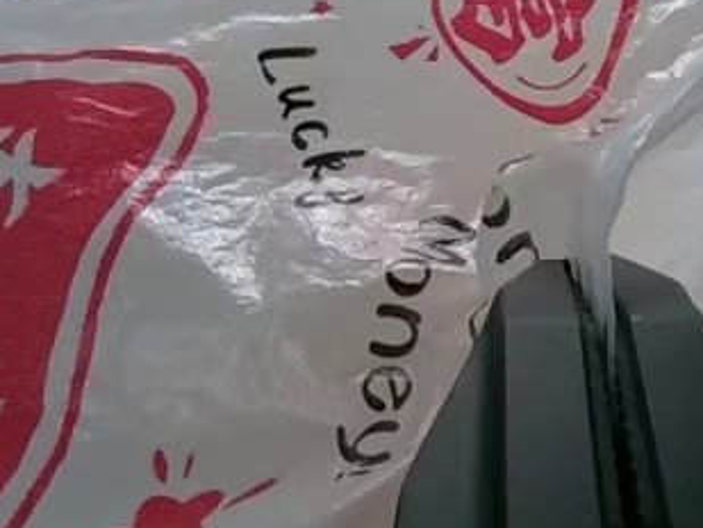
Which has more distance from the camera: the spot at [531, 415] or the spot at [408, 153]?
spot at [408, 153]

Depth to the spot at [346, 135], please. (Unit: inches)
5.5

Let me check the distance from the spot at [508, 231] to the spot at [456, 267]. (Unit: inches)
0.4

